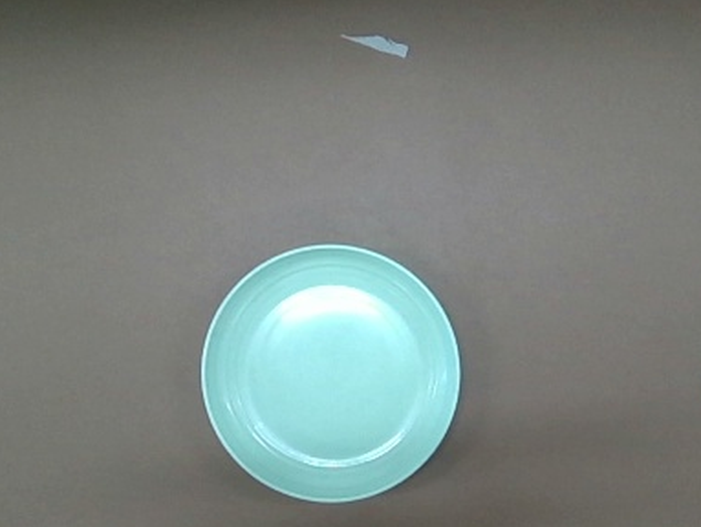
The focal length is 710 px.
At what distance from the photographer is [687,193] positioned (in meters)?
0.560

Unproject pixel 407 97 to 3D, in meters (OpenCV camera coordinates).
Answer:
(0.046, -0.131, 0.577)

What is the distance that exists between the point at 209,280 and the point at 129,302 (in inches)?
2.67

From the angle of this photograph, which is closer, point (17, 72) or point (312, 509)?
point (312, 509)

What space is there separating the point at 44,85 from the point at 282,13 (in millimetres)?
201

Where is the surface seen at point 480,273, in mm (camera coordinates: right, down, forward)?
(104, 9, 564)

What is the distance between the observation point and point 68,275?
0.581m

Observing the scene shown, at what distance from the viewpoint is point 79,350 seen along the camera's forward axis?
1.891ft

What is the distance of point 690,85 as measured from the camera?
1.856ft

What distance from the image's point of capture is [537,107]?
1.873 feet

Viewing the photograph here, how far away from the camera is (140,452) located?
1.863 feet

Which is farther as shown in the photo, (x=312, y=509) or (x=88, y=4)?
(x=88, y=4)

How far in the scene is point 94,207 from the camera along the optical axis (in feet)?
1.915

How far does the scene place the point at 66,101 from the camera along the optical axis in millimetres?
591

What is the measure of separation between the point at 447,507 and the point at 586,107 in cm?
33.9

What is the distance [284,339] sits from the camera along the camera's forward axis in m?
0.563

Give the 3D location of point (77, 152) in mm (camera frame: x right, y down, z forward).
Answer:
(-220, -88, 588)

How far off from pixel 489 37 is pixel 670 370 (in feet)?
0.992

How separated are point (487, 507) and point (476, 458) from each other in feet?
0.134

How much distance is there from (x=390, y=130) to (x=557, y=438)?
279mm
